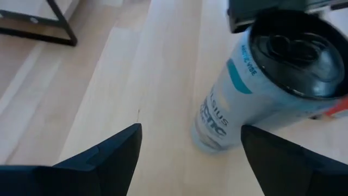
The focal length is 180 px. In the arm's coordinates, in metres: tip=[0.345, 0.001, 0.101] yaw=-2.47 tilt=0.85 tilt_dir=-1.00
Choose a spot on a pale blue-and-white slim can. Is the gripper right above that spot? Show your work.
Pale blue-and-white slim can: pixel (239, 92)
Going straight down, the gripper lands at: (174, 160)
Gap right in the picture ≈ 0.024 m
Gap up in the picture ≈ 0.016 m
Picture right, in the arm's axes = (cos(yaw), sin(yaw)) = (cos(-2.47), sin(-2.47)) = (-0.783, -0.622)
Picture up, in the arm's axes = (-sin(yaw), cos(yaw)) = (0.622, -0.783)
Move = gap right · picture right + gap up · picture up = 0.024 · (-0.783, -0.622) + 0.016 · (0.622, -0.783) = (-0.009, -0.027) m
Target = tip + move = (0.345, 0.001) + (-0.009, -0.027) = (0.336, -0.026) m
Distance to move = √((-0.009)² + (-0.027)²) = 0.028 m
Lined up (within 0.02 m)? 0.028 ≥ 0.02, so no
